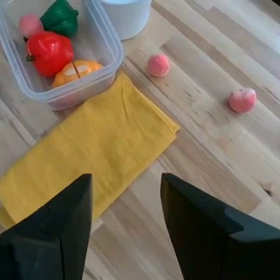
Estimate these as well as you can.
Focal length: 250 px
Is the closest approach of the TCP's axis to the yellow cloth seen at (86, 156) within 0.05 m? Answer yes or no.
no
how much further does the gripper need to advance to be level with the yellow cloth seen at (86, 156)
It's 0.204 m.
